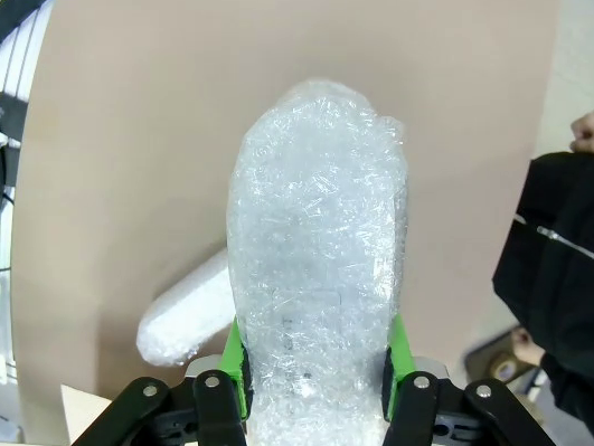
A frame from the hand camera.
Input: Which is nearest the camera out of point 378,209 and point 107,56?
Output: It's point 378,209.
Input: Which has the lower depth value, point 593,16 or point 79,305?
Output: Pretty sure it's point 79,305.
Input: Tell me the distance between the camera and point 141,290. (in centimetres)
Output: Estimated at 44.4 centimeters.
Input: Please give distance of point 141,290 from point 107,56. (in centimetres)
Output: My estimate is 26.7 centimeters.
Input: Depth reading at point 450,94, in centimetres?
Output: Point 450,94 sits about 41.5 centimeters away.
